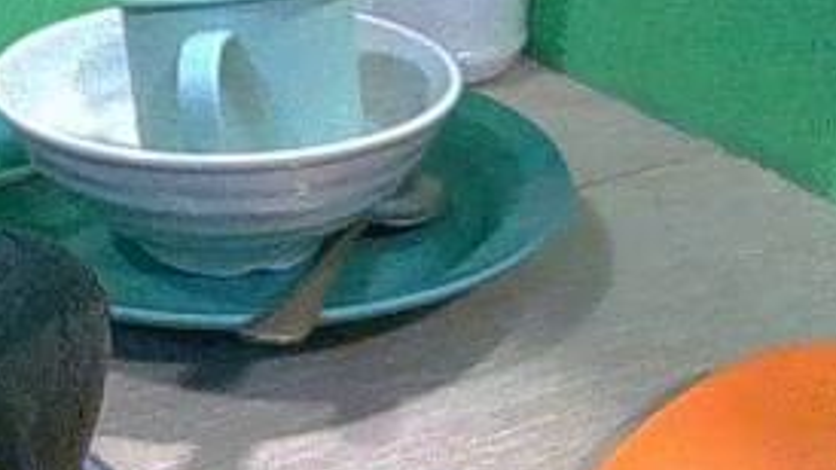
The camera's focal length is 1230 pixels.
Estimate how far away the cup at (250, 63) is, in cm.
39.2
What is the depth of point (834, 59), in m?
0.507
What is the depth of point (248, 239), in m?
0.381
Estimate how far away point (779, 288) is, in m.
0.446
